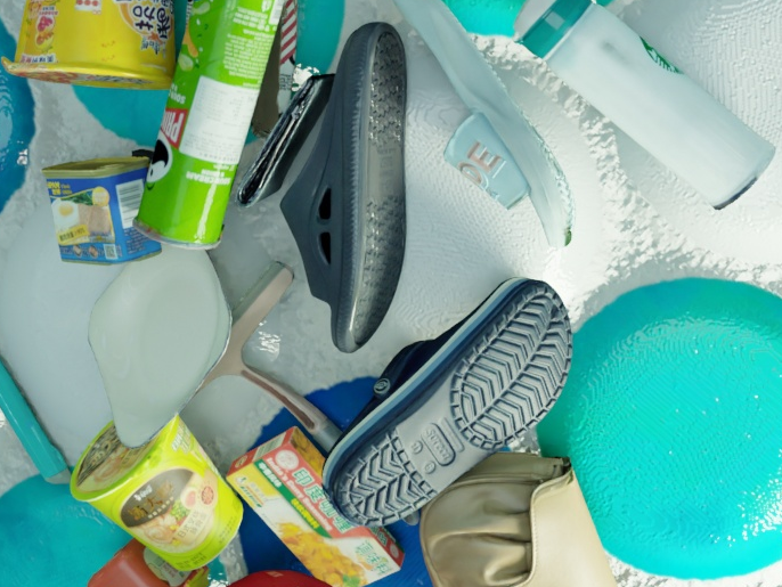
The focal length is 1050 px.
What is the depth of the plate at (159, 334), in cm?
88.9
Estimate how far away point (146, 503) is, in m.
0.85
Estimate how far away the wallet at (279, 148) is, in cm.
85.5
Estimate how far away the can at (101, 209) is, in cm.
89.4
